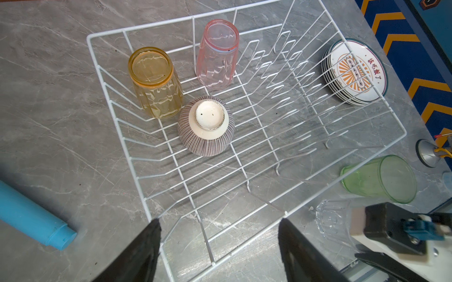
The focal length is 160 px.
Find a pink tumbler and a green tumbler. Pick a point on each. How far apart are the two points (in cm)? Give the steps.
Pink tumbler: pixel (218, 53), depth ≈ 26.4 cm
Green tumbler: pixel (381, 179), depth ≈ 28.8 cm
Offset in the image plane ≈ 36.1 cm
Depth offset = 28.8 - 26.4 = 2.4 cm
Straight-line distance = √(offset in the image plane² + depth offset²) = √(36.1² + 2.4²) = 36.2 cm
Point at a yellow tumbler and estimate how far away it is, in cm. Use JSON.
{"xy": [155, 83], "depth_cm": 22.6}
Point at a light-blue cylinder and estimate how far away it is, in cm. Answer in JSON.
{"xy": [32, 214], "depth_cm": 23.2}
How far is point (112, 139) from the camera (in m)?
0.304
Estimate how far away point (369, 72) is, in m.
0.439
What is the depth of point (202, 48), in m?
0.278
